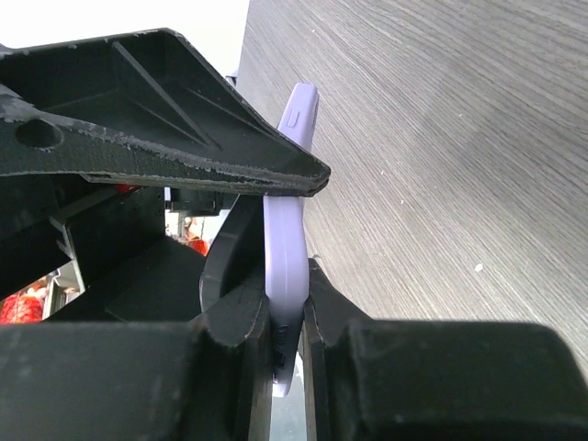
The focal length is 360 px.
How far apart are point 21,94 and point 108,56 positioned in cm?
2.8

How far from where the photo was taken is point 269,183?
10.9cm

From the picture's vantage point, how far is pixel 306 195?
116mm

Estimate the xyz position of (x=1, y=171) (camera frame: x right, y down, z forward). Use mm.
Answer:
(-74, -12, 89)

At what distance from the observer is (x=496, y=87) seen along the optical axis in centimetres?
20.3

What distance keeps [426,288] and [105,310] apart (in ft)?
0.679

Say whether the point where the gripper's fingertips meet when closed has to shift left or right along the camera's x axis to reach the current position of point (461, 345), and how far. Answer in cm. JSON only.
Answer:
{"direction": "right", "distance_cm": 1.8}

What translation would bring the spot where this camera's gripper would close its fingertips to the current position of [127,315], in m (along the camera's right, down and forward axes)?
(-0.072, 0.024, 0.009)

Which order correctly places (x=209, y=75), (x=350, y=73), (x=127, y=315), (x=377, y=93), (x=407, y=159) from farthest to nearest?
(x=350, y=73), (x=377, y=93), (x=407, y=159), (x=127, y=315), (x=209, y=75)

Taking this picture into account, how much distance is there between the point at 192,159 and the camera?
0.103 meters

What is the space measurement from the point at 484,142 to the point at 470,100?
0.029 metres

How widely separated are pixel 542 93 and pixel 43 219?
0.235m

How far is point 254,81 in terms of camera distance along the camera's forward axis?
594 mm

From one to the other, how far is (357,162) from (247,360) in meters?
0.294

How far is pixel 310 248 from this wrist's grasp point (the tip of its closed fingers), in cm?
28.3

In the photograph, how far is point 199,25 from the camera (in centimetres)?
67.3

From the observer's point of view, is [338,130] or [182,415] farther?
[338,130]

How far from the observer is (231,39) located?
2.330ft

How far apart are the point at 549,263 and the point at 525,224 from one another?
0.023 m

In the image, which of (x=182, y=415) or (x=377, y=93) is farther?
(x=377, y=93)

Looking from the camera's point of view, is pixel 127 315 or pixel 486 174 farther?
pixel 486 174

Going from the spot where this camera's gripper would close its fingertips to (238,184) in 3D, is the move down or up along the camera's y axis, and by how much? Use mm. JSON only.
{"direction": "up", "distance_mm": 29}

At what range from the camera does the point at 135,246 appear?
0.591 feet

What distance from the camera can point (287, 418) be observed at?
0.524 m

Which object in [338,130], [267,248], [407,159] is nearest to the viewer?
[267,248]

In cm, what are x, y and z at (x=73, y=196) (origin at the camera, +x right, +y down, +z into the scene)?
(-9.0, -1.0, 14.4)

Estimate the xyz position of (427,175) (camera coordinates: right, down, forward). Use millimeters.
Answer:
(94, -32, 254)
